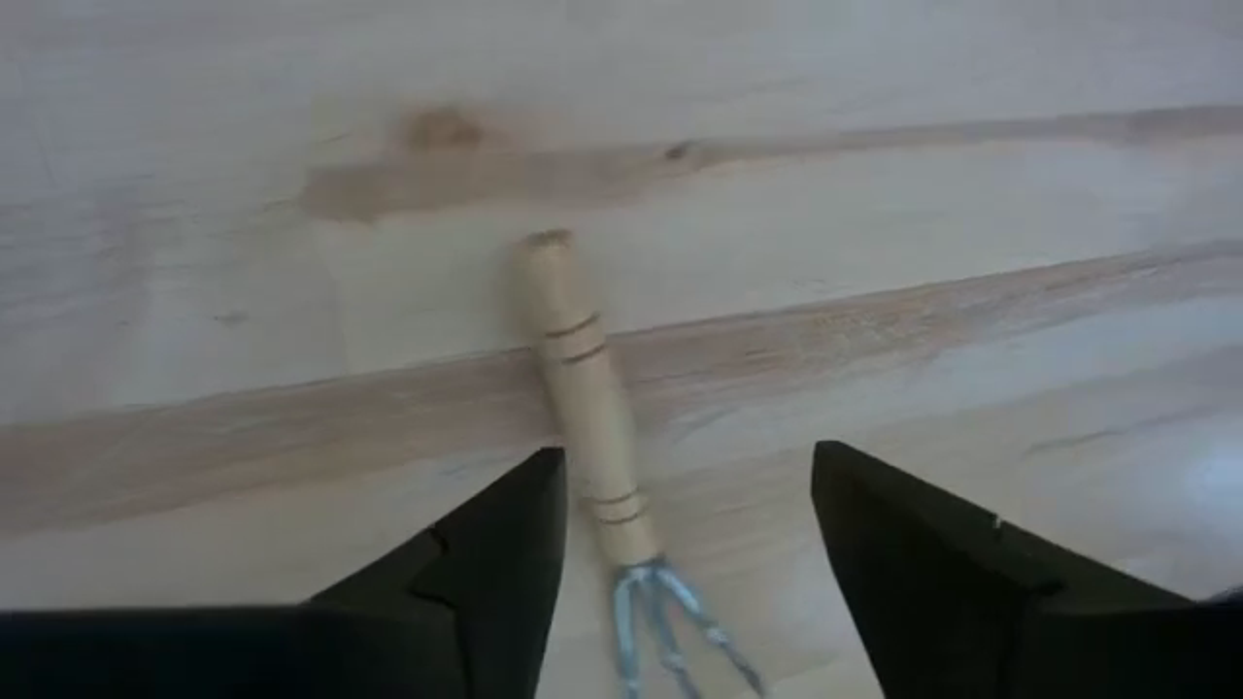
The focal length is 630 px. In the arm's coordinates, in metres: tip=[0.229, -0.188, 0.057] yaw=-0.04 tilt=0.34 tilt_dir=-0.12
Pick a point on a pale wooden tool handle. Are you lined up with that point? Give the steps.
Pale wooden tool handle: pixel (585, 387)
Going straight down, the gripper lands at: (578, 337)
Gap right in the picture ≈ 0.001 m
Gap up in the picture ≈ -0.014 m
Picture right, in the arm's axes = (cos(yaw), sin(yaw)) = (cos(-0.04), sin(-0.04)) = (0.999, -0.040)
Picture up, in the arm's axes = (-sin(yaw), cos(yaw)) = (0.040, 0.999)
Move = gap right × picture right + gap up × picture up = 0.001 × (0.999, -0.040) + (-0.014) × (0.040, 0.999) = (0.000, -0.014) m
Goal = tip + move = (0.229, -0.188) + (0.000, -0.014) = (0.229, -0.202) m
Distance to move = √(0.000² + (-0.014)²) = 0.014 m
Lined up (within 0.02 m)? 0.014 < 0.02, so yes
